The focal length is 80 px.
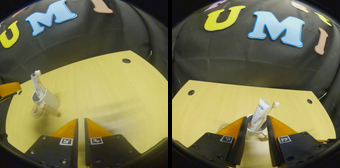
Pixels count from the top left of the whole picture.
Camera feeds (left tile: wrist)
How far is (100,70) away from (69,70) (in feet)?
0.69

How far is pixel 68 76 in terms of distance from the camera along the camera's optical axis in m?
0.43

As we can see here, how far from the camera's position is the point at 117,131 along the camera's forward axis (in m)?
0.17

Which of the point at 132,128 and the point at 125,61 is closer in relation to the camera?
the point at 132,128

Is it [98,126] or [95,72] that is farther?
[95,72]

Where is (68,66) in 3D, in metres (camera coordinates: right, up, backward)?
(-0.115, 0.146, -0.530)

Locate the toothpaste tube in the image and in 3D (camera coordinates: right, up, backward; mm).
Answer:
(37, 85), at (-156, -5, -218)

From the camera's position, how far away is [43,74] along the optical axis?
0.57 meters

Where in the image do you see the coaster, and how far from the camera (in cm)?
(36, 112), 29.6 cm

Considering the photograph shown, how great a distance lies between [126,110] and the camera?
0.677 ft

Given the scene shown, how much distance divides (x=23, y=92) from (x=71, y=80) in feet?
1.45

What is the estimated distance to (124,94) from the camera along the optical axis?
25.0 centimetres

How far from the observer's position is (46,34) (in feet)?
1.20

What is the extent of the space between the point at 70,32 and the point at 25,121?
68.3 centimetres

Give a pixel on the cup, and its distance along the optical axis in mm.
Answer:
(46, 99), 230 mm

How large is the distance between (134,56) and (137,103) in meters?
0.40

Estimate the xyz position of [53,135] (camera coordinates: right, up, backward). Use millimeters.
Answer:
(-42, -81, -74)

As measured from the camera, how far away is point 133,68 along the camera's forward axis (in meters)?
0.33

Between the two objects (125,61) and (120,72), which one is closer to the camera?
(120,72)

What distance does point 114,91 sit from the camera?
0.27 m
